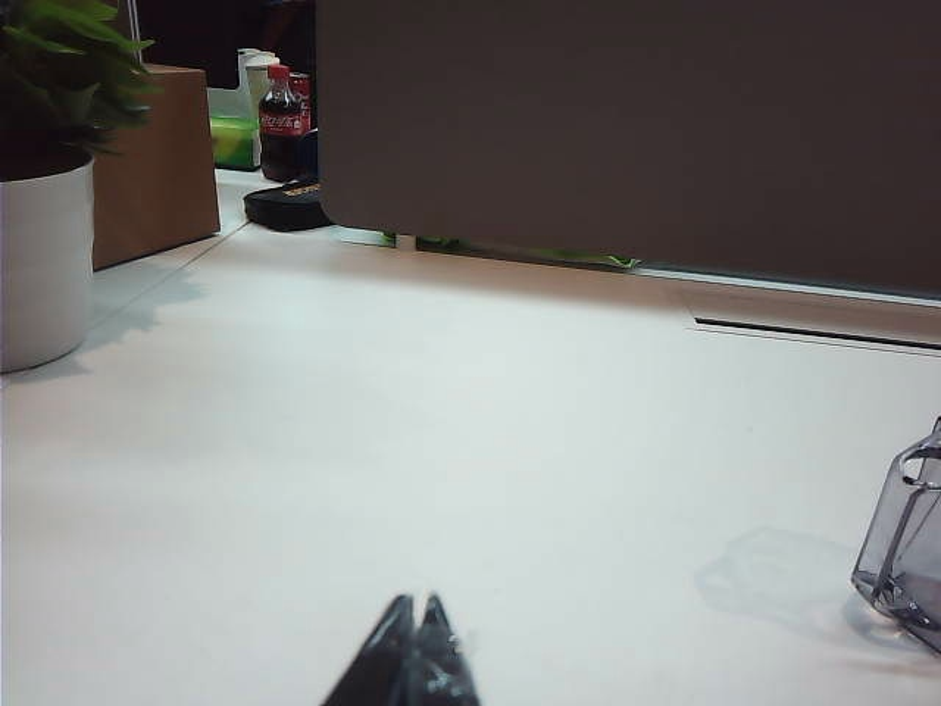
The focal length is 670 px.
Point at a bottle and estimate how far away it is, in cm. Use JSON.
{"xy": [280, 109], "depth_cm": 99.5}
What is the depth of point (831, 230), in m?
0.780
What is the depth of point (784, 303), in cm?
77.3
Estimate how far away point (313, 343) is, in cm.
58.0
